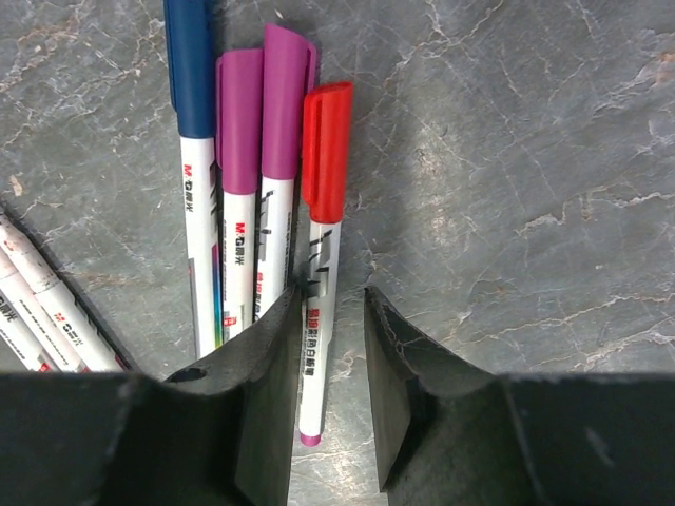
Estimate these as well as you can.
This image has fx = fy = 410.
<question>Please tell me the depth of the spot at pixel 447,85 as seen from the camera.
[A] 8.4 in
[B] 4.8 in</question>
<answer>[B]</answer>
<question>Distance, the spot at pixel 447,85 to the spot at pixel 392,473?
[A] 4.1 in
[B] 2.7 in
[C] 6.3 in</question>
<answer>[A]</answer>
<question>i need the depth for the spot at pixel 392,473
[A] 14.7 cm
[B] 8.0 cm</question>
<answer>[B]</answer>
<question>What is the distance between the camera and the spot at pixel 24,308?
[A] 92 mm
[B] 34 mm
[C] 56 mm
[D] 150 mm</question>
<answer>[D]</answer>
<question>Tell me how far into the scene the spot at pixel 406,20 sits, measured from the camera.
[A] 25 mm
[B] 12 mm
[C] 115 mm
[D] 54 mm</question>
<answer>[C]</answer>
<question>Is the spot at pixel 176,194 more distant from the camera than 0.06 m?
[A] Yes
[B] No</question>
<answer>[A]</answer>
